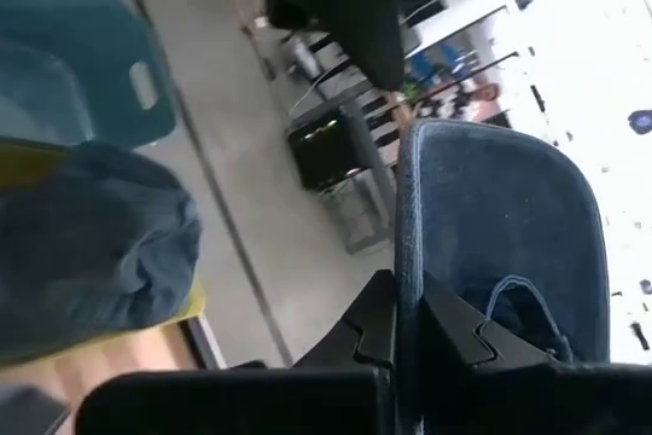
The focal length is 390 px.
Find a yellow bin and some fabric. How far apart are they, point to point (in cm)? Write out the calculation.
Yellow bin: pixel (13, 162), depth ≈ 34.1 cm
Fabric: pixel (88, 239), depth ≈ 31.5 cm
Gap across the image ≈ 10.9 cm
Depth gap = 34.1 − 31.5 = 2.6 cm
Total distance = √(gap across the image² + depth gap²) = √(10.9² + 2.6²) = 11.2 cm
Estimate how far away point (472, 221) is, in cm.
14.7
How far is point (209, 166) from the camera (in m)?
2.068
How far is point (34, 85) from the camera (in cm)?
43.9
